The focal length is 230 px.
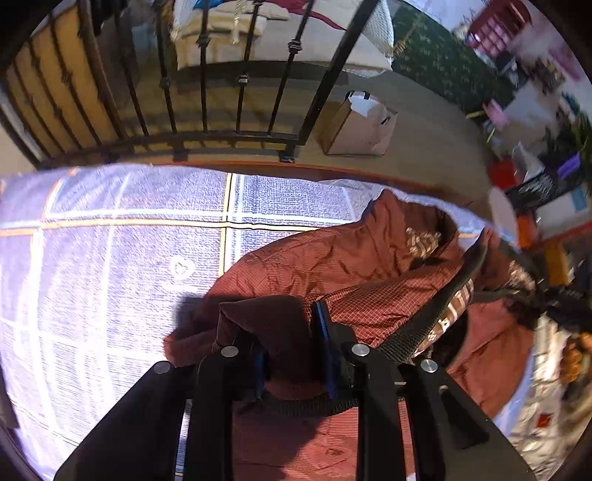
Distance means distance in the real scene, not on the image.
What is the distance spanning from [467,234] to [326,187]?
289mm

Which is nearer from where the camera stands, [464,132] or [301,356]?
[301,356]

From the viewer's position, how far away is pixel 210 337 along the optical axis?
0.523 ft

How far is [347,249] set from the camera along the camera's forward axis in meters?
0.224

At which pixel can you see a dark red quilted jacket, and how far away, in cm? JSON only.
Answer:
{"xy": [333, 266], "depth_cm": 21.9}

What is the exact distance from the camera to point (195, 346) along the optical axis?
0.525 ft

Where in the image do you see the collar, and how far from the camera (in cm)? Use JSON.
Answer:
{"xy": [418, 237], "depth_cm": 25.3}

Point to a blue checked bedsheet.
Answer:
(111, 259)

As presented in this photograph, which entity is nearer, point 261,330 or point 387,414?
point 387,414

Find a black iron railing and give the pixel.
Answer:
(204,111)

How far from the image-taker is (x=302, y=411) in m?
0.094

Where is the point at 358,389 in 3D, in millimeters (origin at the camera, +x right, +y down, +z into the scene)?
(23, 50, 68)

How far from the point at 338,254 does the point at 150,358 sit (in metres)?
0.219

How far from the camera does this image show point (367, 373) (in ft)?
0.220

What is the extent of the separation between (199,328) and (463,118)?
9.657 ft

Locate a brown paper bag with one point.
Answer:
[359,126]

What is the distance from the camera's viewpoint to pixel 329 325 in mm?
99

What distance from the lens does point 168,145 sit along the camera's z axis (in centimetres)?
71.7

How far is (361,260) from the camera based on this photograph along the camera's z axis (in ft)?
0.746

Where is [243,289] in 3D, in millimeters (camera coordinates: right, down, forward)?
(-44, 35, 195)

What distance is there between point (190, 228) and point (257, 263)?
8.4cm

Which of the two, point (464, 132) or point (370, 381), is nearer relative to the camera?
point (370, 381)
